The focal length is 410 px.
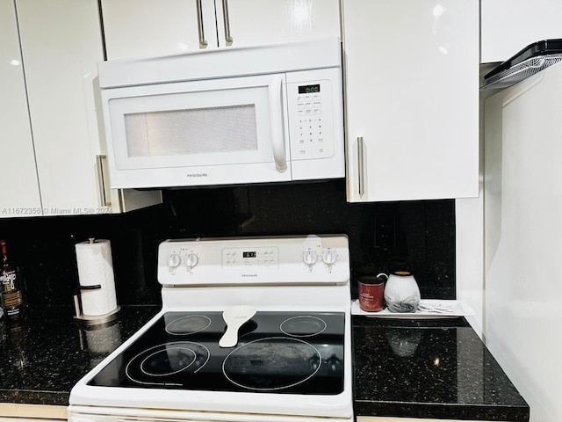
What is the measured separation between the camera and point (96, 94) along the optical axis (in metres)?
1.34

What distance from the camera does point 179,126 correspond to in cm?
125

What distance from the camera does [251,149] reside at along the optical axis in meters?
1.22

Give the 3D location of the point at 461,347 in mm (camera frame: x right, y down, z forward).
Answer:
(538, 407, 1226)

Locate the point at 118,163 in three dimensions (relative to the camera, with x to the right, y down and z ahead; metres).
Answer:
(-0.51, -0.15, 1.29)

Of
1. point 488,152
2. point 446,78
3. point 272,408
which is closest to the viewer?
point 272,408

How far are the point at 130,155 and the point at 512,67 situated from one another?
1108mm

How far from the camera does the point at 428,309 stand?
1464mm

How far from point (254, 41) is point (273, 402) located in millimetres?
995

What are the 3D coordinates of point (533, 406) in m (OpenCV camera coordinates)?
(0.64, 0.50, 1.04)

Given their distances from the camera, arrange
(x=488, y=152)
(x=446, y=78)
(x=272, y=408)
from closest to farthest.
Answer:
(x=272, y=408), (x=446, y=78), (x=488, y=152)

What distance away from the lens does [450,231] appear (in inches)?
59.7

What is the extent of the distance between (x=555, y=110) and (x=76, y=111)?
1.35 meters

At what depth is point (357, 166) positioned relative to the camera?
4.03 feet

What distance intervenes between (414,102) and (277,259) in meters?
0.70

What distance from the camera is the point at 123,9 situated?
50.0 inches

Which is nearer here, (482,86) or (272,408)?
(272,408)

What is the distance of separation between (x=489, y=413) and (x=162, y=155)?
1108 millimetres

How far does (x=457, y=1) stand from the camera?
114cm

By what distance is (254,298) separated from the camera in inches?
59.7

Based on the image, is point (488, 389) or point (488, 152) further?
point (488, 152)

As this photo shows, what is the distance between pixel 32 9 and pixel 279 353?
1334 millimetres

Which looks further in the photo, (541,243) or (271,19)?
(271,19)
